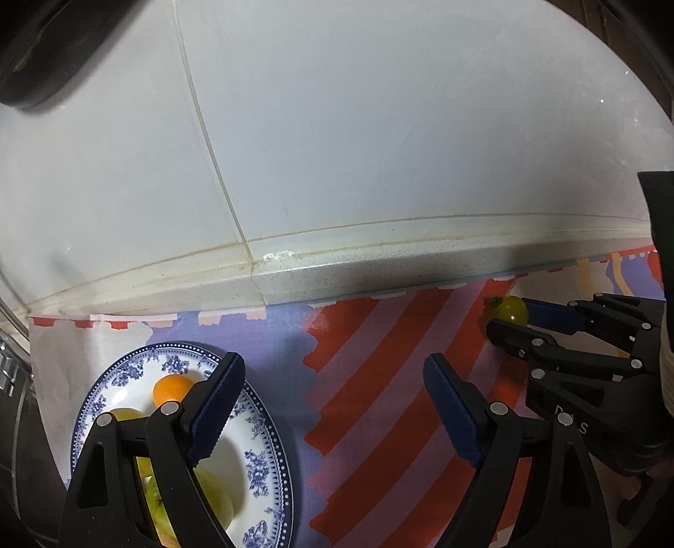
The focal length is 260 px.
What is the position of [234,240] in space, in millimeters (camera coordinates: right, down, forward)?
(-73, -34, 179)

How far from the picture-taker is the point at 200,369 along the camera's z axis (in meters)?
0.156

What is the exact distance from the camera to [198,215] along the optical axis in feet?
0.527

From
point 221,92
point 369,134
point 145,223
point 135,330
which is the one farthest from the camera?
point 135,330

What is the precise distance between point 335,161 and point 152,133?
0.396 ft

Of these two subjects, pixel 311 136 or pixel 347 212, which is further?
pixel 347 212

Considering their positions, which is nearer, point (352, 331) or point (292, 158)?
point (292, 158)

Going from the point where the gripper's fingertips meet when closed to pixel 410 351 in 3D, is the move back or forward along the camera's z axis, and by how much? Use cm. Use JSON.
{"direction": "forward", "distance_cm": 2.1}

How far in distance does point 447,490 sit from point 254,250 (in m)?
0.194

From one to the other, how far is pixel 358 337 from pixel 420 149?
129 millimetres

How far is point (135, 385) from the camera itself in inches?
6.10

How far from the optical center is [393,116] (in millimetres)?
127

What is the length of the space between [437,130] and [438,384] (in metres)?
0.146

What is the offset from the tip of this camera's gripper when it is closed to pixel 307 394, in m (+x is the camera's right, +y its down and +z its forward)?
(-0.015, 0.029, 0.014)

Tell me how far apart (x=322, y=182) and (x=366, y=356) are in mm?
113

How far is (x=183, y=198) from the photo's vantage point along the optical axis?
5.86 inches

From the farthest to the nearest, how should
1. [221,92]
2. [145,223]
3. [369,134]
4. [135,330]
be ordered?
[135,330]
[145,223]
[369,134]
[221,92]

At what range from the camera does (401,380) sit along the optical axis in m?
0.141

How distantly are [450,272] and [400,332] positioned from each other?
0.065 meters

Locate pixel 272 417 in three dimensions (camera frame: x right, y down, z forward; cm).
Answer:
(-3.6, 7.6, 13.5)

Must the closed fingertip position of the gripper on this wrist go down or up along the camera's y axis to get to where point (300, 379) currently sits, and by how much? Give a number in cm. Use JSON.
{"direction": "down", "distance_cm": 2.2}

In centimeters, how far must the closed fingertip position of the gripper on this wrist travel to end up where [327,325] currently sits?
4.5

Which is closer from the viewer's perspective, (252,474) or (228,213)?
(252,474)

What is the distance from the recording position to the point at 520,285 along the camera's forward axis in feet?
0.535

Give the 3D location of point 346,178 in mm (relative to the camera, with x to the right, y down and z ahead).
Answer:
(8, -70, 156)

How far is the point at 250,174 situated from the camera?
0.146 meters

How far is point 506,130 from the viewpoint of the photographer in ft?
0.424
